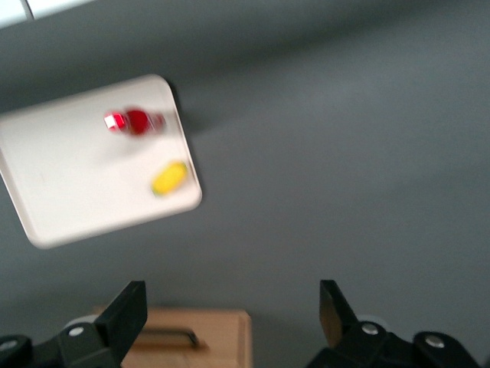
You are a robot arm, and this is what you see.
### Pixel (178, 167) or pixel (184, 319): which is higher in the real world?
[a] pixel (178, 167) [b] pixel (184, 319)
b

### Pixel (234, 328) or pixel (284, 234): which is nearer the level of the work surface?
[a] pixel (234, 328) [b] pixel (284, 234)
b

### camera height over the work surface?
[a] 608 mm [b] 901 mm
a

